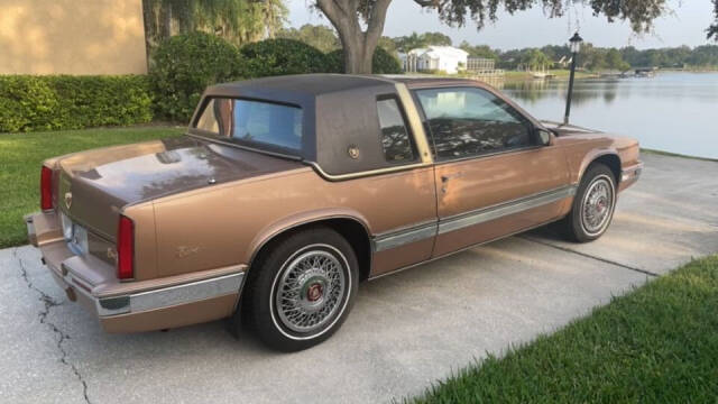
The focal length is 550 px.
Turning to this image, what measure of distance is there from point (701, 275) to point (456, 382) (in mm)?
2568

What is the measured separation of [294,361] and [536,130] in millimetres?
2696

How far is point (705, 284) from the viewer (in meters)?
4.01

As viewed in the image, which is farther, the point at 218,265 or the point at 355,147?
the point at 355,147

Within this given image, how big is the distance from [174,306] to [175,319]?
9cm

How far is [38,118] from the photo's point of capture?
11234mm

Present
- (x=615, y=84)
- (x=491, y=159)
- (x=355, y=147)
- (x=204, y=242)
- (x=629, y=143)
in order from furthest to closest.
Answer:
(x=615, y=84), (x=629, y=143), (x=491, y=159), (x=355, y=147), (x=204, y=242)

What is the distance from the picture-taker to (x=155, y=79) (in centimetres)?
1256

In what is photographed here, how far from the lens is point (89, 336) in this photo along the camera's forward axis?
11.2 feet

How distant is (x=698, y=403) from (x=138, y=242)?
2.78 metres

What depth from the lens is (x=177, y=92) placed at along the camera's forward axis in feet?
41.4

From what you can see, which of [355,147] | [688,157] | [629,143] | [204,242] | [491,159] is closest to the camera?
[204,242]

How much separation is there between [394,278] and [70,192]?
7.85ft

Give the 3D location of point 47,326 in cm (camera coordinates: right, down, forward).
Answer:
(-200, 80, 352)

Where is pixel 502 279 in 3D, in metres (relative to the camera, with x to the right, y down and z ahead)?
(1.14, 0.62, 4.37)

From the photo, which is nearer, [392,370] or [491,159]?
[392,370]

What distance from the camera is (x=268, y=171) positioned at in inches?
121

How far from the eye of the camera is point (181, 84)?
1250 cm

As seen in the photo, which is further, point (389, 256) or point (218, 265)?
point (389, 256)

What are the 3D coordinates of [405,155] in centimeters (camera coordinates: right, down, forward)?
(31, -31, 362)

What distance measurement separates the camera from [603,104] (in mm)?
24438

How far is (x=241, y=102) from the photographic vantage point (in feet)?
12.8

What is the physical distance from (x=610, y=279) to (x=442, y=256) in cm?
145
